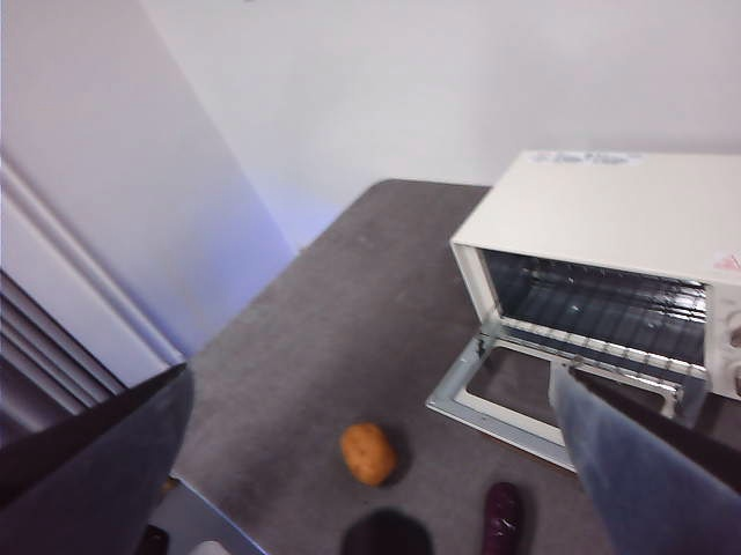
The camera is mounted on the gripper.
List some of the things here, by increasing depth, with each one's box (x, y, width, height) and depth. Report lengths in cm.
- white toaster oven: [427, 151, 314, 317], 53.1 cm
- orange potato: [340, 423, 57, 63], 65.9 cm

